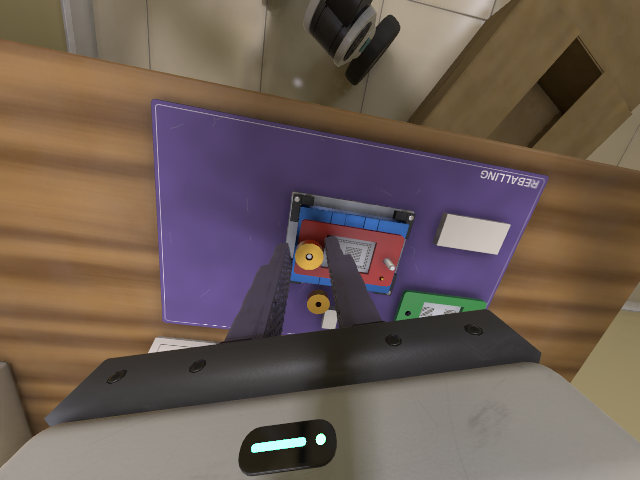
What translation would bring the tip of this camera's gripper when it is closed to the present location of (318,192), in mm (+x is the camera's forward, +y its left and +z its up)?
(17, -9, 58)

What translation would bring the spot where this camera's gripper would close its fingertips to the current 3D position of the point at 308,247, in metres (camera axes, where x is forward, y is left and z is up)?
(-0.012, -0.001, 0.005)

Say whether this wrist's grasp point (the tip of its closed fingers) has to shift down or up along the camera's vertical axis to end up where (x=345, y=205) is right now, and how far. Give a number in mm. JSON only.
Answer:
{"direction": "up", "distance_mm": 45}

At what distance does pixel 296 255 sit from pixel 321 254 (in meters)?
0.02

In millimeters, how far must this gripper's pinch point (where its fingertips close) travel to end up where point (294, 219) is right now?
36

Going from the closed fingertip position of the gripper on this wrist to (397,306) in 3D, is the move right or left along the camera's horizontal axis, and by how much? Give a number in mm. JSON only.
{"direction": "right", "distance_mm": 102}

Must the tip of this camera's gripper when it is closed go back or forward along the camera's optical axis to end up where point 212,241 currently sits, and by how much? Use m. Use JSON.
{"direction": "forward", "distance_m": 0.028}

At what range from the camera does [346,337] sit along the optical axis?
0.07m

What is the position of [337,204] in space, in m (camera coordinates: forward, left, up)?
(0.225, -0.017, 0.035)

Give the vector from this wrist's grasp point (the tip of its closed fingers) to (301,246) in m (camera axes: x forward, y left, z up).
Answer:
(-0.013, 0.005, 0.006)

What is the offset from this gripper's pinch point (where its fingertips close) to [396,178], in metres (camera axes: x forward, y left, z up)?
(0.016, -0.085, 0.071)

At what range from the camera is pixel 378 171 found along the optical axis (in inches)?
8.70

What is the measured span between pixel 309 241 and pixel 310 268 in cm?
2.4

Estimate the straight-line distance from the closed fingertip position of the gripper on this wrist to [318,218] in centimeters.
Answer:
3.2

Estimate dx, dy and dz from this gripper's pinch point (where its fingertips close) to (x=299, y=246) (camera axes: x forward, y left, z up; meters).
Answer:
(-0.011, 0.007, 0.006)

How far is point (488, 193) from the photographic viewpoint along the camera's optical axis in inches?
9.17

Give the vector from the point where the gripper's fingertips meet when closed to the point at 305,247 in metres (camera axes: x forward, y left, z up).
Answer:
(-0.012, 0.002, 0.005)

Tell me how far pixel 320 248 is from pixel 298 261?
22 millimetres

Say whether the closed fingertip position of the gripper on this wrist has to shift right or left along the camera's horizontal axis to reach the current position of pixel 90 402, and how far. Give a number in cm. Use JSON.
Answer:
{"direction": "left", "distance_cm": 5.0}

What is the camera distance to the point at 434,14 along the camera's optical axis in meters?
0.84
